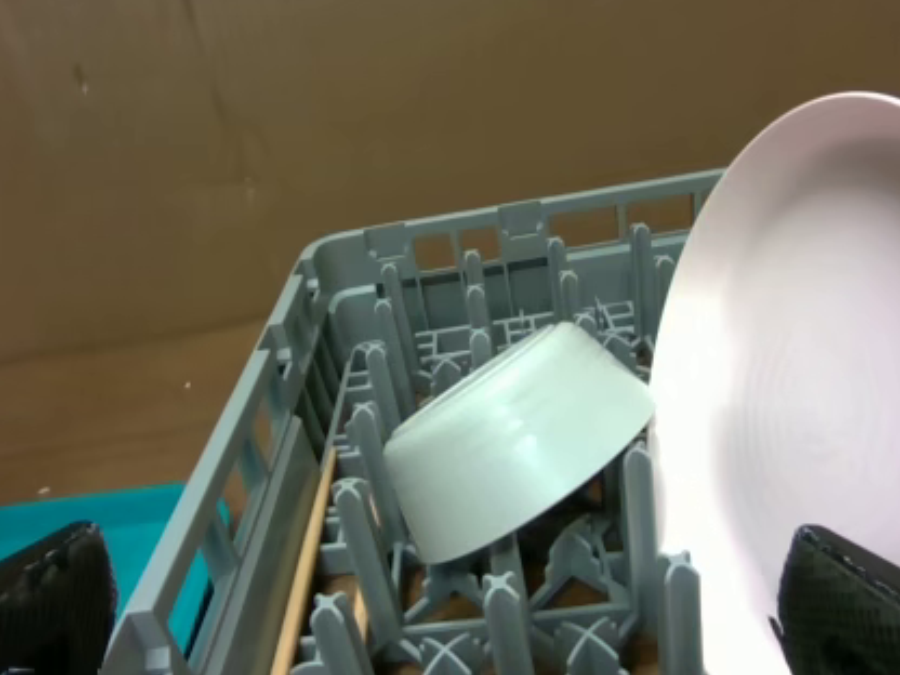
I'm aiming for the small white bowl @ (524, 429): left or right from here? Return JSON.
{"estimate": "right"}
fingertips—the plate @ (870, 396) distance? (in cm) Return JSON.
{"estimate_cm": 17.2}
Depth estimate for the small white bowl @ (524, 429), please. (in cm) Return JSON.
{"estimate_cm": 23.9}
